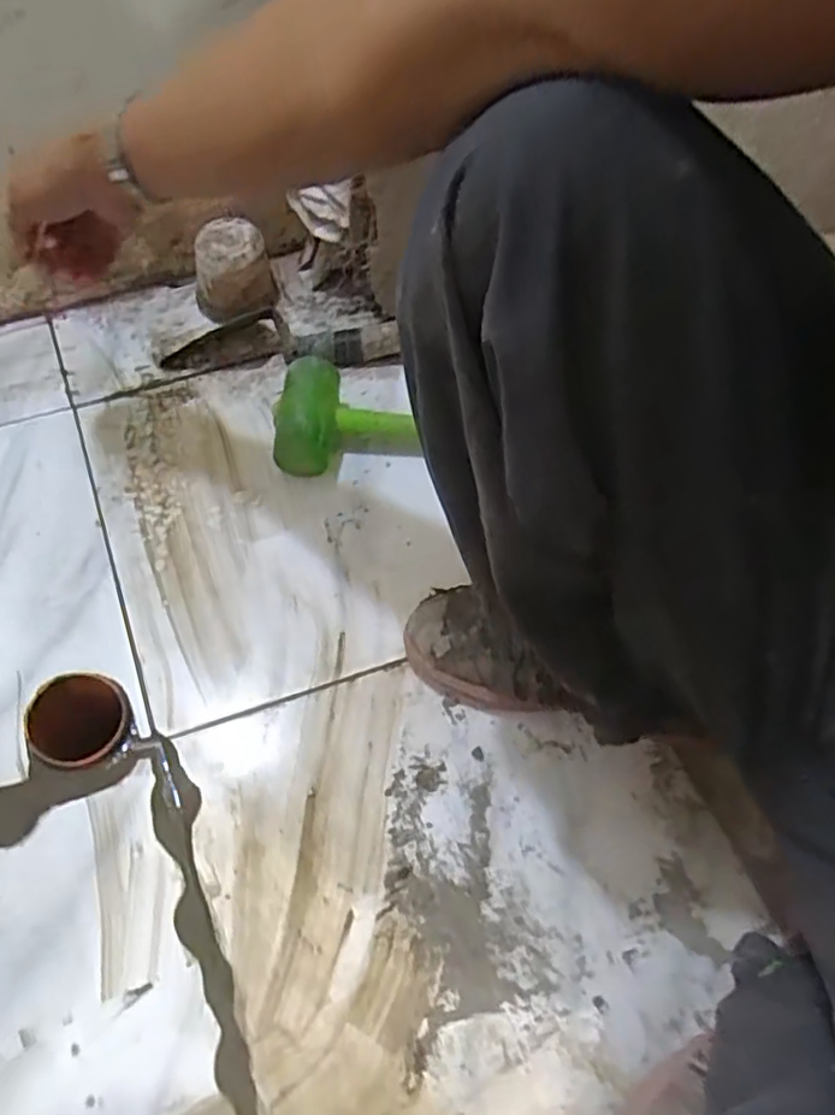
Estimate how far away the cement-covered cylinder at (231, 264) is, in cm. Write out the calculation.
Edges: (225, 216), (225, 324)
Real size: about 12.2 cm
Size in the image = 324 - 216 = 108 px
Focal length: about 720 px
Depth = focal length * real size / size in the image = 720 * 12.2 / 108 = 81.3 cm
